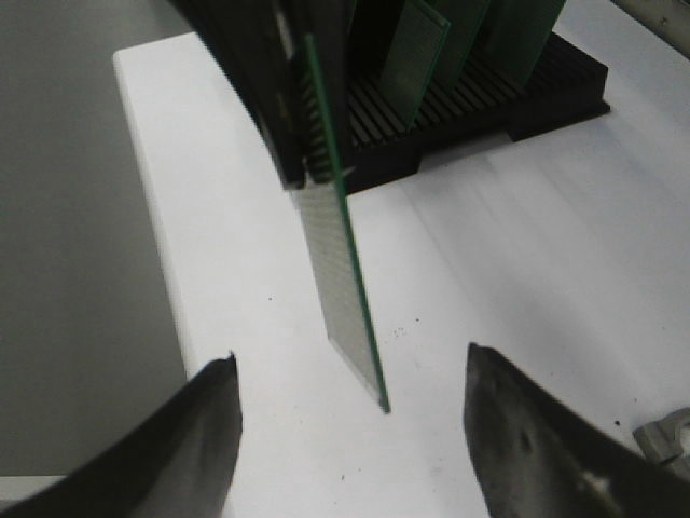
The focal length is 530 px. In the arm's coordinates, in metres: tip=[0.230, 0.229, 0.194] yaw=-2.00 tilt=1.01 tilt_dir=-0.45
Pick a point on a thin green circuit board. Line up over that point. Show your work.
Thin green circuit board: at (421, 37)
Spot straight below the gripper: below the image
Offset right in the image ≈ 0.056 m
Offset up in the image ≈ 0.295 m
Image right, in the arm's axes = (cos(yaw), sin(yaw)) = (cos(-2.00), sin(-2.00)) = (-0.416, -0.909)
Image up, in the arm's axes = (-sin(yaw), cos(yaw)) = (0.909, -0.416)
Move = offset right × image right + offset up × image up = 0.056 × (-0.416, -0.909) + 0.295 × (0.909, -0.416) = (0.245, -0.174) m
Goal = tip + move = (0.230, 0.229) + (0.245, -0.174) = (0.475, 0.055) m
Distance to move = √(0.245² + (-0.174)²) = 0.301 m
Lined up before the move (within 0.02 m)? 0.301 ≥ 0.02, so no
